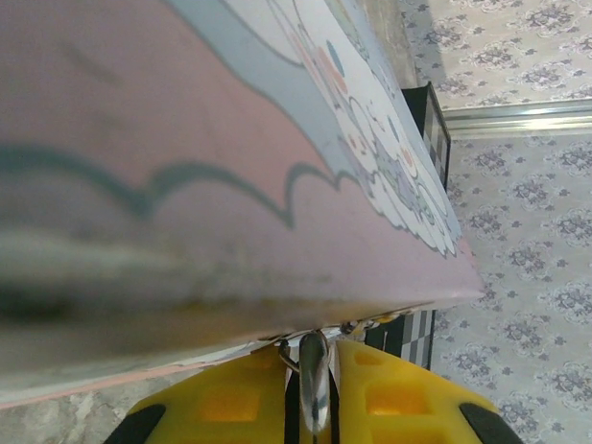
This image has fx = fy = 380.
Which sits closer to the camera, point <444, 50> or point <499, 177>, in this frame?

Point <444, 50> is in front.

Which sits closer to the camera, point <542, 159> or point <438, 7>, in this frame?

Point <438, 7> is in front.

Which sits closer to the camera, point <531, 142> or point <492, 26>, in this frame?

Point <492, 26> is in front.

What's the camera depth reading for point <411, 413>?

It's 0.066 m away.

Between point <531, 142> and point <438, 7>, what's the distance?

roughly 0.305 m

